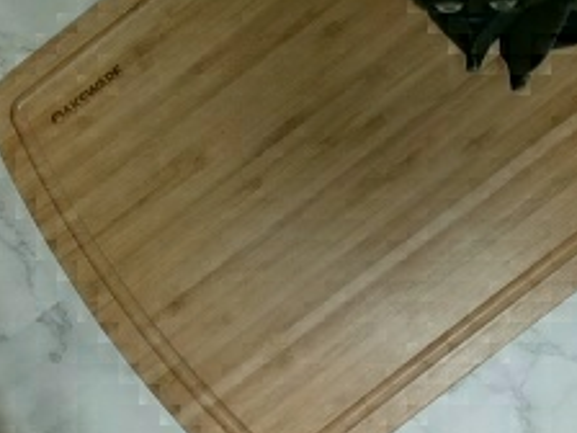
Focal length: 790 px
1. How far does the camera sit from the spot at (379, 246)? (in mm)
448 mm
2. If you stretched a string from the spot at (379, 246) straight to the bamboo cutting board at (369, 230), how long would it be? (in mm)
11 mm
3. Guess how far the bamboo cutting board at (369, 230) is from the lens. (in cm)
45.0 cm
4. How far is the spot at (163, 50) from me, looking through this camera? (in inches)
18.9 in
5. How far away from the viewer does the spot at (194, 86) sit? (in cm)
47.4 cm
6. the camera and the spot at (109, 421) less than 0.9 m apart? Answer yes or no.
yes
